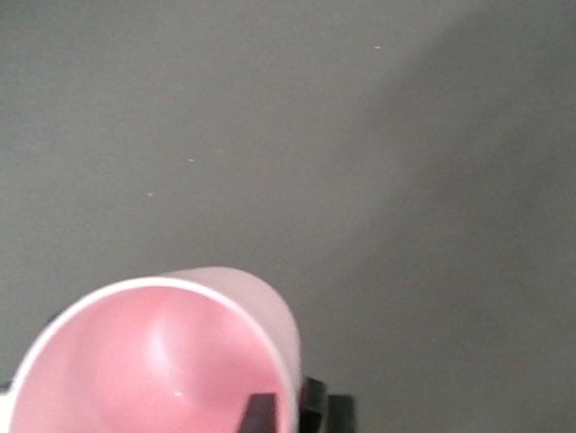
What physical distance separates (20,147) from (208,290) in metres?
0.364

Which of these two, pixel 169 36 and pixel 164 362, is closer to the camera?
pixel 164 362

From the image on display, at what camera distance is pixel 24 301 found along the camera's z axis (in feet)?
1.681

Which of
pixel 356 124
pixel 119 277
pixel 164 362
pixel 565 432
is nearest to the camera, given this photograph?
pixel 164 362

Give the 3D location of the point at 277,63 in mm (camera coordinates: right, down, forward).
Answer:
(-7, -112, 460)

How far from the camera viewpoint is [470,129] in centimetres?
48.0

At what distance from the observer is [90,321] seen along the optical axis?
191 mm

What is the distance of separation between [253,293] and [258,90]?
11.70 inches

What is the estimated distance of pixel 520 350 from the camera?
21.51 inches

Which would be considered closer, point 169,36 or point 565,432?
point 169,36

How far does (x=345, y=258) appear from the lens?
511 mm

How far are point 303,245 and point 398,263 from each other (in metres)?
0.081

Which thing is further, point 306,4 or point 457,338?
point 457,338

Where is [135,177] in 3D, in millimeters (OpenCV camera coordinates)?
(-115, -29, 483)

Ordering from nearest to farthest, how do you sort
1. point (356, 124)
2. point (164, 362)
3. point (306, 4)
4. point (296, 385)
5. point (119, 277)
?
point (296, 385) → point (164, 362) → point (306, 4) → point (356, 124) → point (119, 277)

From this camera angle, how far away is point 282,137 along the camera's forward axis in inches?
18.79

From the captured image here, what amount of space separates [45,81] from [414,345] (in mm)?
363

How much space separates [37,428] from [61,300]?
0.356 m

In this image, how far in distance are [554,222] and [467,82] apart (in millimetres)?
143

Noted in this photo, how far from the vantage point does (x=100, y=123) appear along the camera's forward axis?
470 millimetres

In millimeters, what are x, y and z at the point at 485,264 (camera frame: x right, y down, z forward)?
(167, 41, 518)

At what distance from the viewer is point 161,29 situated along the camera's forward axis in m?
0.450

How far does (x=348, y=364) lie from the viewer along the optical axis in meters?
0.543
